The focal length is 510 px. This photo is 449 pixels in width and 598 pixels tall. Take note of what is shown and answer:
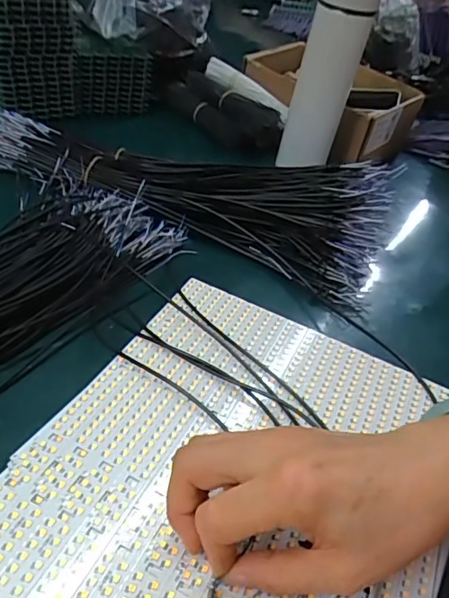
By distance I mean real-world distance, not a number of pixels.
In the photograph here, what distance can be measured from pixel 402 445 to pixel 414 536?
0.145 feet

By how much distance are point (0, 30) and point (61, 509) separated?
0.576 m

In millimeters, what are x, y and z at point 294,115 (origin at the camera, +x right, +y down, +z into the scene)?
(97, -254, 726)

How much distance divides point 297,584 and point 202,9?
133.2cm

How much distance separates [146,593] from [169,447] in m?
0.085

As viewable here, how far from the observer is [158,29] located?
718 mm

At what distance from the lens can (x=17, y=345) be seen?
0.370m

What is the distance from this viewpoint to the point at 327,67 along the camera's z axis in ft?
2.133

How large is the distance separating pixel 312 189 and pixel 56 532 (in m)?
0.402

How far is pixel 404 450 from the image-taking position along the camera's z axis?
23.9 cm

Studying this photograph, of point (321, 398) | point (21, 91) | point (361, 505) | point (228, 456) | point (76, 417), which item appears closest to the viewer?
point (361, 505)

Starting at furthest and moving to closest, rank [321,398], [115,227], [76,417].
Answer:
[115,227] > [321,398] > [76,417]

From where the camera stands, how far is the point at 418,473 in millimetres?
225

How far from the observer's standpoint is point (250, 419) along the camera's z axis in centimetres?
33.3

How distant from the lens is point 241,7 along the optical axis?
1660 mm

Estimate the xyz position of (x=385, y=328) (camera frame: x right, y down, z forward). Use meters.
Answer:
(0.152, 0.028, 0.479)

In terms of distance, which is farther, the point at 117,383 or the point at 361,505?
the point at 117,383

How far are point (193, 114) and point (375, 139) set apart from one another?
26.5cm

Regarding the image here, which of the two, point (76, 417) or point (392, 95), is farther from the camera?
point (392, 95)

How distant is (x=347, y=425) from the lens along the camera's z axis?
1.127 feet

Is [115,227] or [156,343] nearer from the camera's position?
[156,343]

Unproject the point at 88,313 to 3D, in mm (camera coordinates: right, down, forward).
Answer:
(-111, 13, 409)

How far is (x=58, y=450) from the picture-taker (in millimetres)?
288
